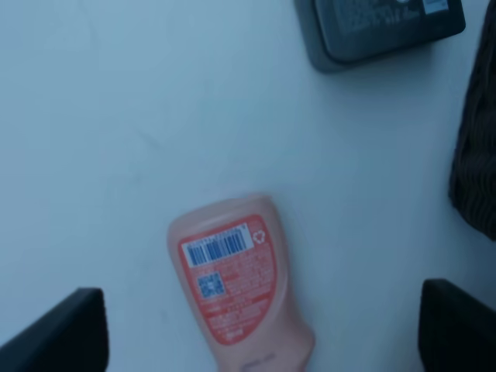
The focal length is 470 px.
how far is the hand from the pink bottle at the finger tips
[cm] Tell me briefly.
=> It's 9.4 cm.
